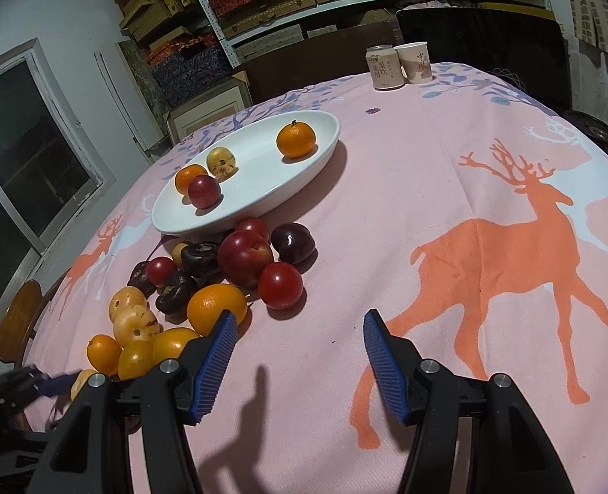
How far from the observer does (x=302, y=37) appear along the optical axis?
3.536 feet

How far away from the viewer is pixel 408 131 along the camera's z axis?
10.98 inches

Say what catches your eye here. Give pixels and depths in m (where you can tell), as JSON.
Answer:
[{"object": "plate", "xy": [240, 209], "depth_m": 0.207}, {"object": "red tomato-like fruit", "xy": [280, 285], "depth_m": 0.155}, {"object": "orange fruit", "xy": [216, 307]}]

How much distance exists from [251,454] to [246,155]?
369mm

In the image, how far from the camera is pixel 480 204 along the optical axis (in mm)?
159

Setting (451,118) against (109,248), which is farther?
(109,248)

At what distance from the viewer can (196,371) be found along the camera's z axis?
74 mm

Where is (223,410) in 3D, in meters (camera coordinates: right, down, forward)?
(-0.047, 0.095, 0.127)

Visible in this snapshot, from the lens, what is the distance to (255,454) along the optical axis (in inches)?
4.04

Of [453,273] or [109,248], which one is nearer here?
[453,273]

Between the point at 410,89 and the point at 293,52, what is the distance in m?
1.04

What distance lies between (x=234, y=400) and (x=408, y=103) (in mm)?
437

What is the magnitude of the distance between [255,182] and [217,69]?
1486mm

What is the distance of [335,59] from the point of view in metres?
1.09

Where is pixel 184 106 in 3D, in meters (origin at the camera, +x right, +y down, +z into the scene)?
(-0.763, -0.905, 1.391)

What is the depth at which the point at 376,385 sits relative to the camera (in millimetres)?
111

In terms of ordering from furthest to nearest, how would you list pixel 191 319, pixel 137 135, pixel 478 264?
pixel 137 135
pixel 191 319
pixel 478 264

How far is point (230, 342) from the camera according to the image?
0.356ft
